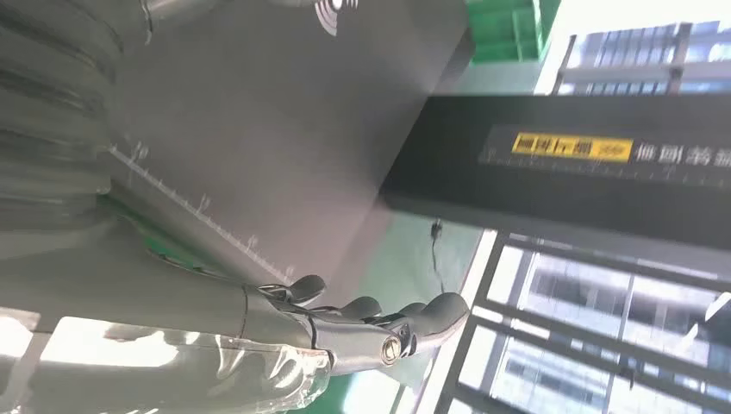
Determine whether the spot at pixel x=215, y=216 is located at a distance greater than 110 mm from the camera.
yes
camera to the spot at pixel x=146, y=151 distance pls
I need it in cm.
19.6 cm
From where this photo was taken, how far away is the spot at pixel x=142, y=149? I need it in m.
0.195 m
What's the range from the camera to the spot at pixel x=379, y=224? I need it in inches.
14.9 in
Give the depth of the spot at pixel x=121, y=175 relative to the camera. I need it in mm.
189 mm
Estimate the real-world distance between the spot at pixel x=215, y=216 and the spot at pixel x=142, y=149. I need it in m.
0.058 m
